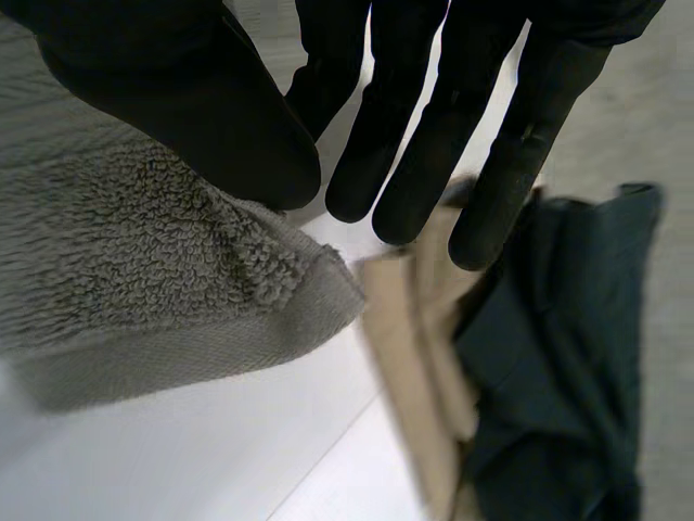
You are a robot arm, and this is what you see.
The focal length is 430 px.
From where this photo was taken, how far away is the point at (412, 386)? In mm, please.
283
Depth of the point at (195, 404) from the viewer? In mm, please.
191
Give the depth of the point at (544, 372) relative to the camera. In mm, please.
235
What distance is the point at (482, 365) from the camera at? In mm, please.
243
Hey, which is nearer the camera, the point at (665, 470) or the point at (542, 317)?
point at (542, 317)
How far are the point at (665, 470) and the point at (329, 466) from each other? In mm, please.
754
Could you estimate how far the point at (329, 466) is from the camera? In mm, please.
248
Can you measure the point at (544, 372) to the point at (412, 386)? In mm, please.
84
